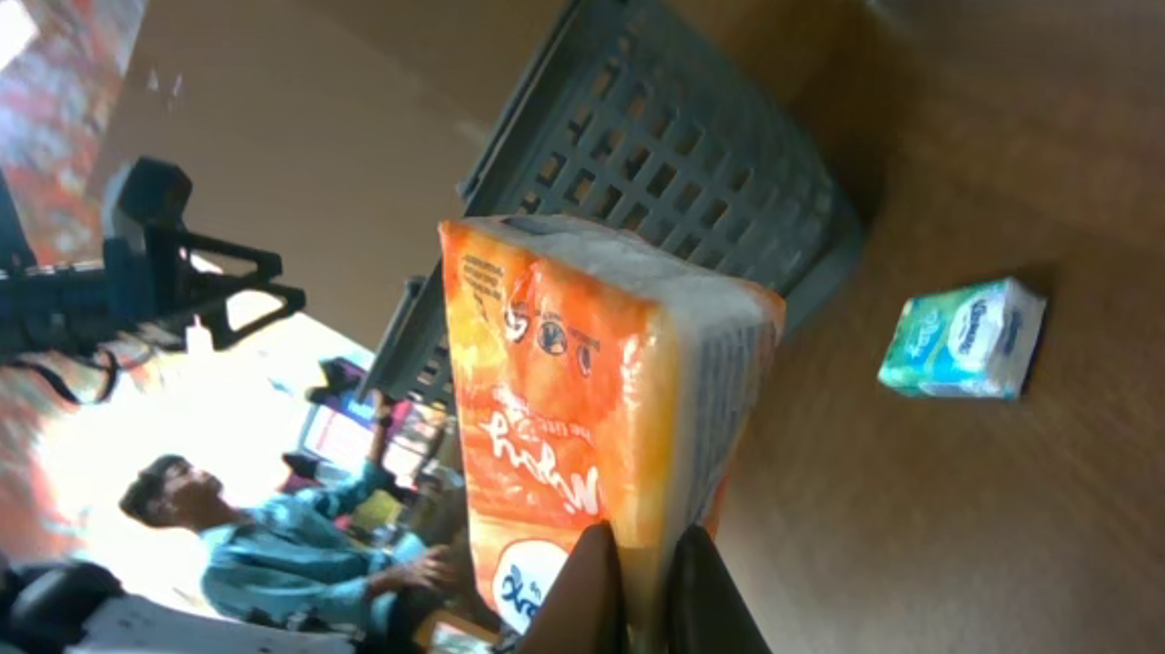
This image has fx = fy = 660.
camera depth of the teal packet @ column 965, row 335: 12.8 inches
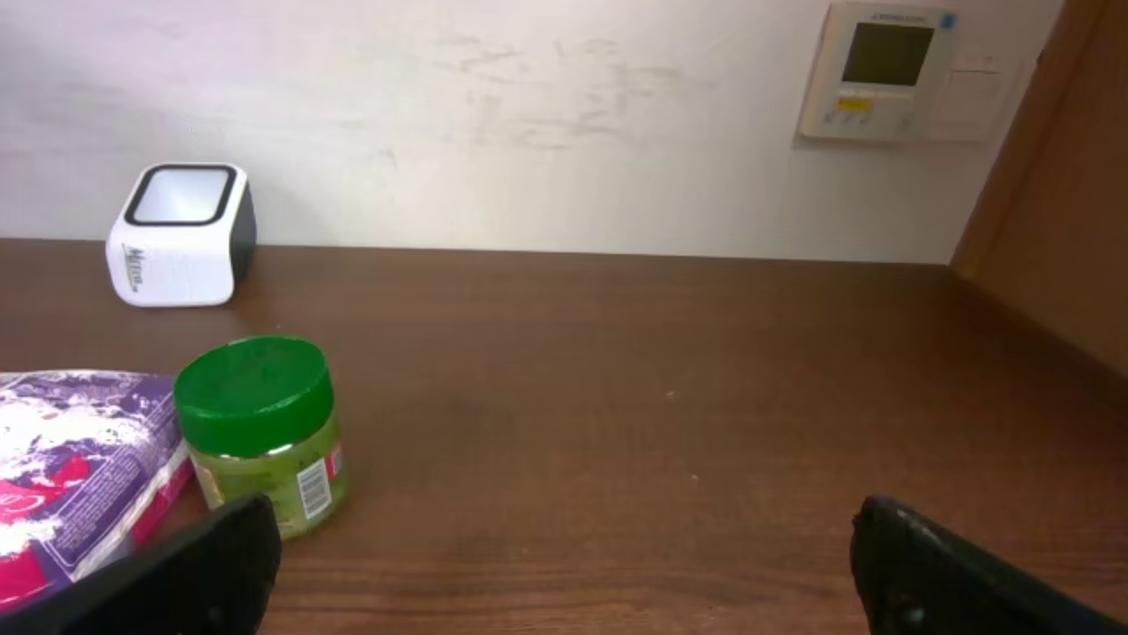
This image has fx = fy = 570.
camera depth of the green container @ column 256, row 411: 9.6 inches
